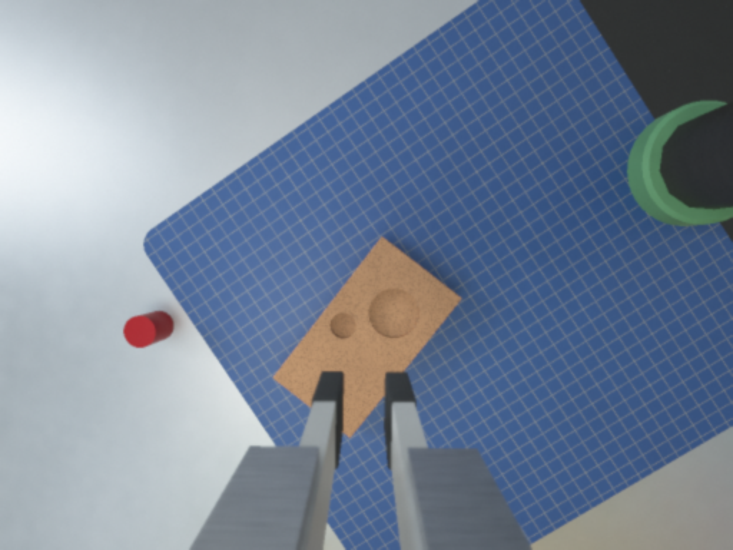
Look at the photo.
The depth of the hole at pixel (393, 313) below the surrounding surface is 0.005 m.
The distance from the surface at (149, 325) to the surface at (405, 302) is 0.200 m.
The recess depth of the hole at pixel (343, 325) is 0.006 m.
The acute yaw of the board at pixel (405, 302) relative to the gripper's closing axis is 53°.
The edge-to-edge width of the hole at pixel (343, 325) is 0.020 m.
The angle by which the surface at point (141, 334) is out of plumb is 90°.
